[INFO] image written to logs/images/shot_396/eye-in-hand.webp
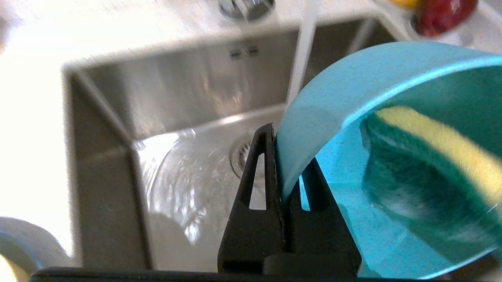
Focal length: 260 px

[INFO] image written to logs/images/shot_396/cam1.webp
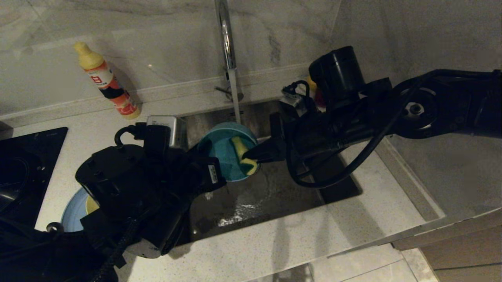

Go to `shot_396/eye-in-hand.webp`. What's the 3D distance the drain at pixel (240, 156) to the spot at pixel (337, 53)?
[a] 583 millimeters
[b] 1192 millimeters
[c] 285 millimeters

c

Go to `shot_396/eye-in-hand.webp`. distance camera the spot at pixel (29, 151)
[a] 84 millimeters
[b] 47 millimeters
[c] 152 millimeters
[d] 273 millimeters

d

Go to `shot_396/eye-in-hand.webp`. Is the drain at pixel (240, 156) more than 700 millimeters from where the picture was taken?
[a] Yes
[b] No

b

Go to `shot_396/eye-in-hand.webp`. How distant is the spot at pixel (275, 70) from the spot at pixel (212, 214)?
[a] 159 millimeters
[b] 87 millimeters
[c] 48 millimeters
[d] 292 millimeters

d

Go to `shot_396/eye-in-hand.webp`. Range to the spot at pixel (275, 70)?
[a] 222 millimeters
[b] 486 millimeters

b

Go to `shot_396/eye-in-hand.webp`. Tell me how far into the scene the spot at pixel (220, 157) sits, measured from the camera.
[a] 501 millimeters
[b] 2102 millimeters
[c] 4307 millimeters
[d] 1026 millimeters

a

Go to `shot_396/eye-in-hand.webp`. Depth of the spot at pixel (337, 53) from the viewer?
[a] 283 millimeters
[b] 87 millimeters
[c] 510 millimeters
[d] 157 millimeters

c

